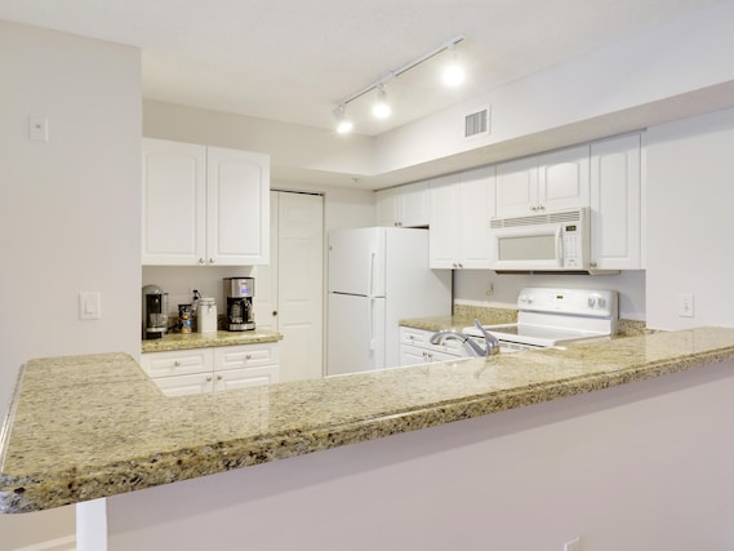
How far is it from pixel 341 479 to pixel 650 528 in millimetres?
1324

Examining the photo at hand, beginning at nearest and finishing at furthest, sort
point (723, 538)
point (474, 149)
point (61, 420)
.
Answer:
point (61, 420), point (723, 538), point (474, 149)

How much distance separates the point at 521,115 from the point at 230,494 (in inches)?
105

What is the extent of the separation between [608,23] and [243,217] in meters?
2.44

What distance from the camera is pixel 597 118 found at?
2.53 metres

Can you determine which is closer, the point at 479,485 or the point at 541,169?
the point at 479,485

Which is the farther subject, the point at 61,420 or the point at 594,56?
the point at 594,56

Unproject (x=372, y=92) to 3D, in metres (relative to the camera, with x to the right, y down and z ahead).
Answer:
(0.03, -1.18, 3.16)

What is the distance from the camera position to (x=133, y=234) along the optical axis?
2.53m

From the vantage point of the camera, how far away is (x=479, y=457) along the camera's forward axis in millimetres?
1275

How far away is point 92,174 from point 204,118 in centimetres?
129

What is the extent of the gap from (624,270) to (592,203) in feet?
1.55

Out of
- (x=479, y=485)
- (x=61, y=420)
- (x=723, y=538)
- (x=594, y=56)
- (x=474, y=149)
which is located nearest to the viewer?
(x=61, y=420)

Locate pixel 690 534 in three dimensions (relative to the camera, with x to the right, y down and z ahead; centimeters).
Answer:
(126, 101, 187)

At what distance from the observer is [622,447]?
1.61 m

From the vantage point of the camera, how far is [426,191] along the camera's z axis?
4.22 metres

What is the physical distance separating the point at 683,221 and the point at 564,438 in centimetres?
167

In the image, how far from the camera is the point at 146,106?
3364 millimetres

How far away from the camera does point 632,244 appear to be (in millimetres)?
2742

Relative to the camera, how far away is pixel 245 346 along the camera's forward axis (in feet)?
10.8

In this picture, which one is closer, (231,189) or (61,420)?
(61,420)

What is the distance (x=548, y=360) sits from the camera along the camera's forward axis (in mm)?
1494

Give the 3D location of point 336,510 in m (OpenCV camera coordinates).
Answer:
(-0.07, 0.51, 1.06)
